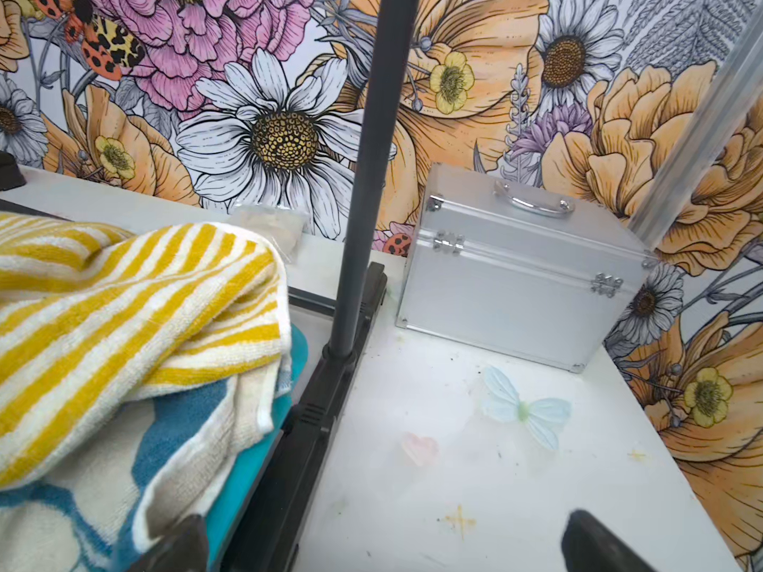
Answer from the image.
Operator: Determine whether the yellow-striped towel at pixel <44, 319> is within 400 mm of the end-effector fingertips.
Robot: yes
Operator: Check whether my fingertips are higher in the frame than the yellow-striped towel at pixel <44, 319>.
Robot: no
